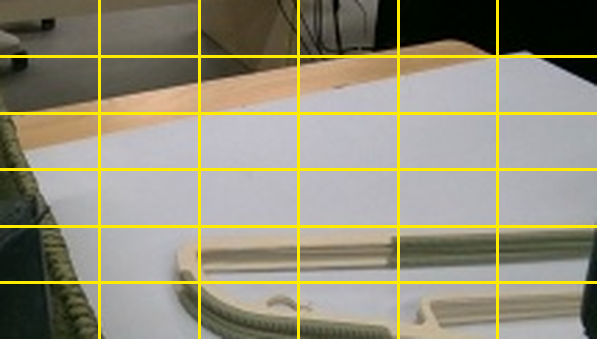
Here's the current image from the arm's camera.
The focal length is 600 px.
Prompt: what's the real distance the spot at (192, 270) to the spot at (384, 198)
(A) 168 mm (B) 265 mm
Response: A

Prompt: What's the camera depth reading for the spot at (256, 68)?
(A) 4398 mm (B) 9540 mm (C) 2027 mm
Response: C

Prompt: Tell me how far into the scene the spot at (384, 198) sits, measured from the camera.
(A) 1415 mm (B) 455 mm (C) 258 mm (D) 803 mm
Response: B

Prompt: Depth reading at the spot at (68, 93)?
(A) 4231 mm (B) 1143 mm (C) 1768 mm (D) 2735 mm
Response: C

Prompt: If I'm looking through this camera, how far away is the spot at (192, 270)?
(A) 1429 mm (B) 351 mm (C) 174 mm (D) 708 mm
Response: B

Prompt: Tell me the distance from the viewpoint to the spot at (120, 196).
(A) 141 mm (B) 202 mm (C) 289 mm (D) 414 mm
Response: D

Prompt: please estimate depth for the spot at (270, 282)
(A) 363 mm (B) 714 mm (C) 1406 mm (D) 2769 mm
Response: A

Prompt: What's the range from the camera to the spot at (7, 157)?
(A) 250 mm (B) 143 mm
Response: A

